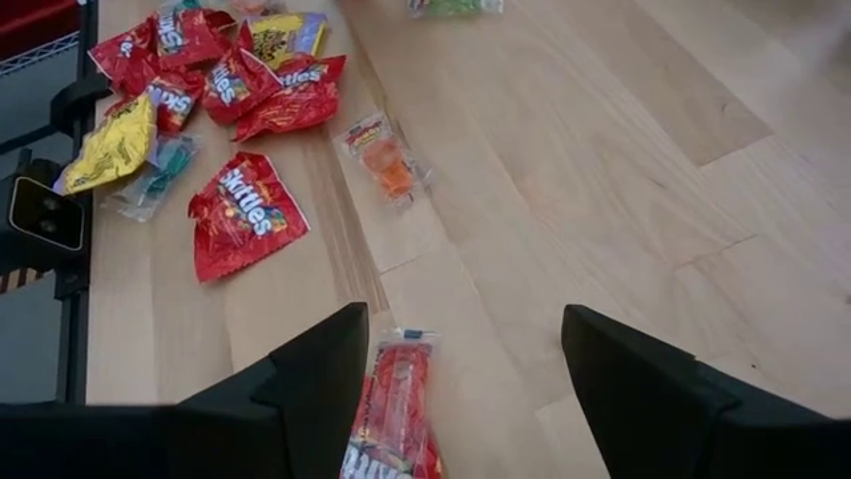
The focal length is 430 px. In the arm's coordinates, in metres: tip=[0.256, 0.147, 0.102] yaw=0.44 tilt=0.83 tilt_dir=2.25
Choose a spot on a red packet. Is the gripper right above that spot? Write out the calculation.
Red packet: pixel (392, 405)
Going straight down, the gripper lands at: (505, 377)
Offset right in the picture ≈ -0.052 m
Offset up in the picture ≈ -0.013 m
Picture right, in the arm's axes = (cos(yaw), sin(yaw)) = (cos(0.44), sin(0.44)) = (0.905, 0.426)
Picture up, in the arm's axes = (-sin(yaw), cos(yaw)) = (-0.426, 0.905)
Move = offset right * picture right + offset up * picture up = -0.052 * (0.905, 0.426) + (-0.013) * (-0.426, 0.905) = (-0.042, -0.034) m
New position = tip + move = (0.256, 0.147) + (-0.042, -0.034) = (0.214, 0.113) m
Distance to move = sqrt((-0.042)^2 + (-0.034)^2) = 0.054 m
Lined up (within 0.02 m)? 0.054 >= 0.02, so no
